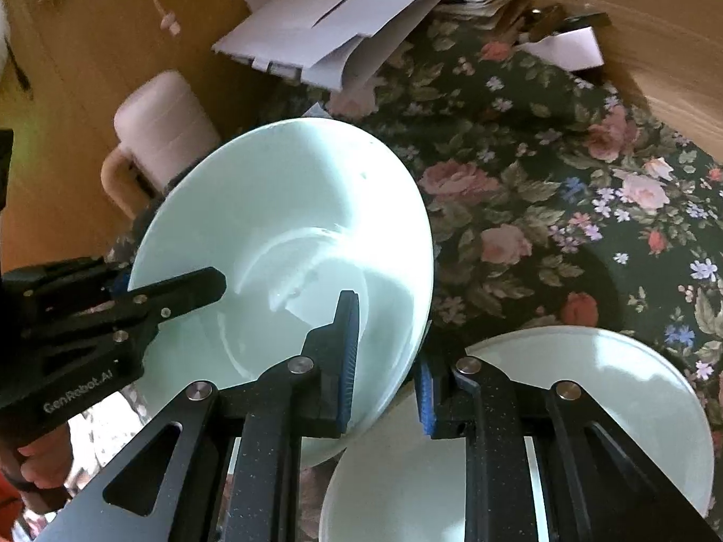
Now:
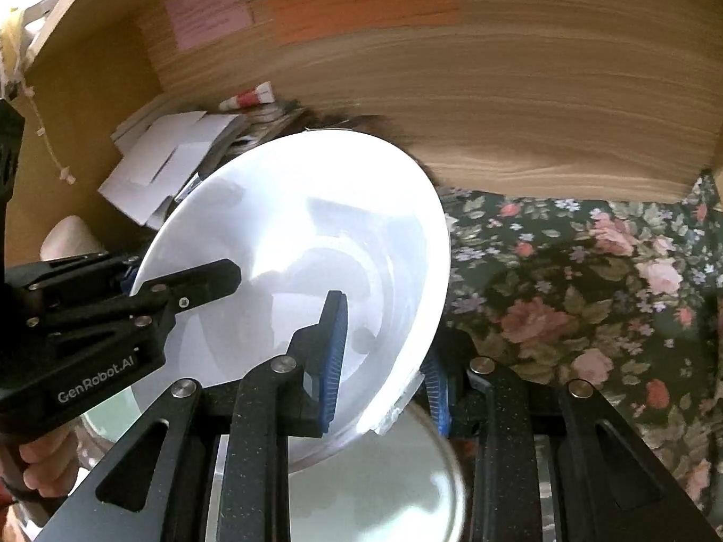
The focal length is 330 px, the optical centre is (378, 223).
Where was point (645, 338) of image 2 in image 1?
out of view
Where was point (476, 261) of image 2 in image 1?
[702, 221]
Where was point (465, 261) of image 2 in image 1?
[693, 218]
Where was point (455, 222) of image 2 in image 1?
[671, 171]
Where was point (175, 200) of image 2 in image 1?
[367, 45]
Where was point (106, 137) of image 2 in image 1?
out of view
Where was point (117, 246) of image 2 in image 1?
[227, 122]
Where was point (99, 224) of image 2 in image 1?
[205, 92]
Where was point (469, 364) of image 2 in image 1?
on the gripper
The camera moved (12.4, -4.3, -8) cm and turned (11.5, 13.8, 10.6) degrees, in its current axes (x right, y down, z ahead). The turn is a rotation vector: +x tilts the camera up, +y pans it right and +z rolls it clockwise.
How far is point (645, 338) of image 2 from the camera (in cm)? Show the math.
In image 1: out of view, so can't triangulate
Depth by eye ~ 20.3 cm
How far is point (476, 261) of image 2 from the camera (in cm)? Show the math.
In image 1: (702, 221)
Lens distortion: too large to triangulate
Depth by eye ~ 31.3 cm
